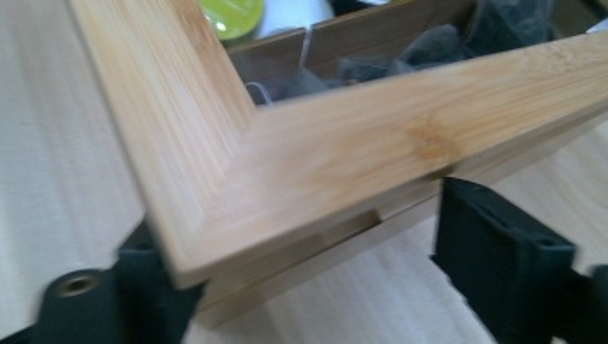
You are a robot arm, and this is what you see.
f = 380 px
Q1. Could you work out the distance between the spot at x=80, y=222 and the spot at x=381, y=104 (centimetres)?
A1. 15.5

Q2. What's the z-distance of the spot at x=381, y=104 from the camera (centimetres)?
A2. 8.7

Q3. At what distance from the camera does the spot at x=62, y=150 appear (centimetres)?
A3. 18.6

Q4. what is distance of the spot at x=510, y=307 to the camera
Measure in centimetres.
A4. 7.2

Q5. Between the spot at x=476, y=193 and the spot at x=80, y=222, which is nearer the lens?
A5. spot at x=476, y=193

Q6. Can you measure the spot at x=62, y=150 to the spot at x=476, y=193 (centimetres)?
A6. 19.1

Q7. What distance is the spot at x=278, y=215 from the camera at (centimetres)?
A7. 7.0

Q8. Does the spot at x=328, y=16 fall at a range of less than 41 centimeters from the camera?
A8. Yep

